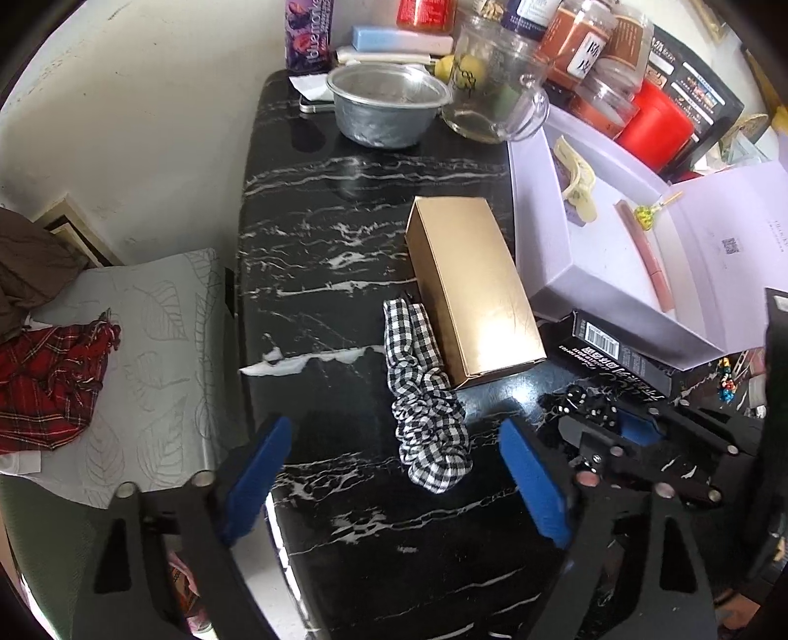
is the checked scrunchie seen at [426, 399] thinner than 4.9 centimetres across yes
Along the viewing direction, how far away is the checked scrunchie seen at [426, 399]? 13.6 centimetres
